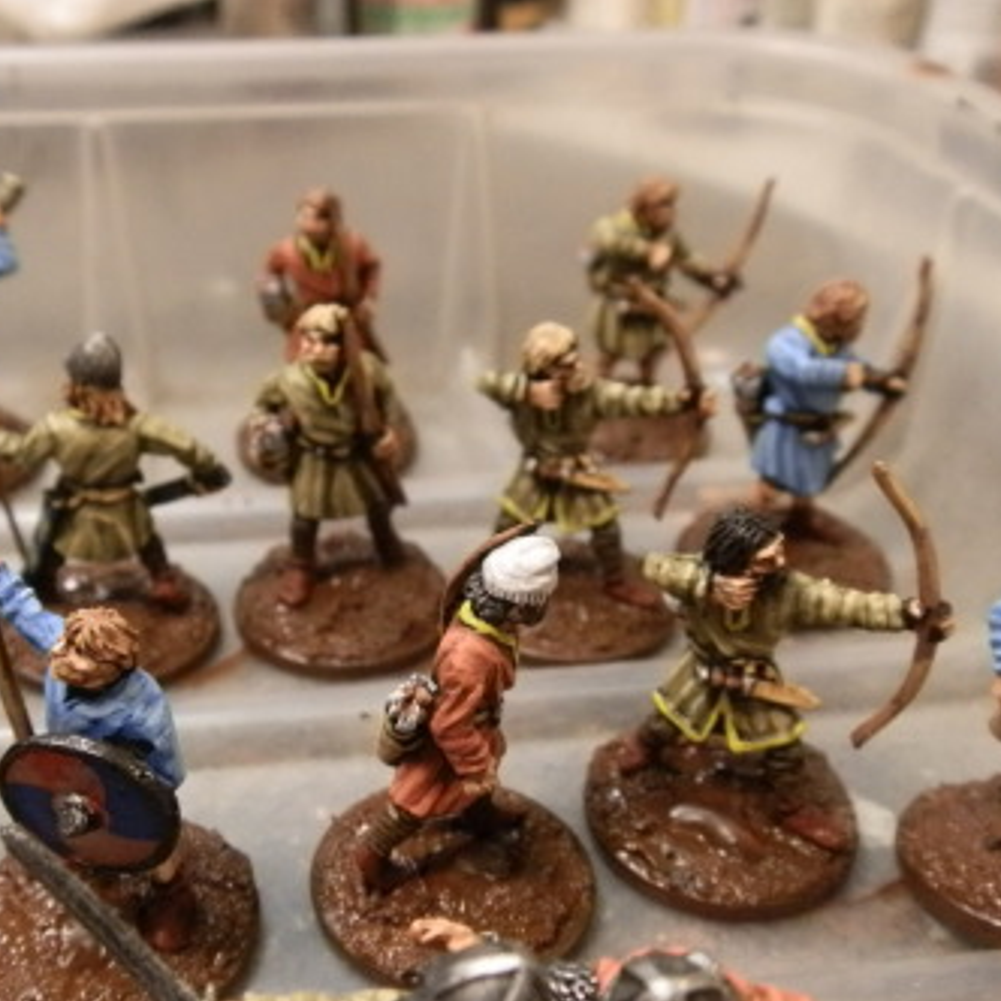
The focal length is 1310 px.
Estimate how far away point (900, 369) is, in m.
0.141
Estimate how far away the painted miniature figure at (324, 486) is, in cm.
14.2
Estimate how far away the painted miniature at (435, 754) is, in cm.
10.7
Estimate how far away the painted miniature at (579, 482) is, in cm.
14.4
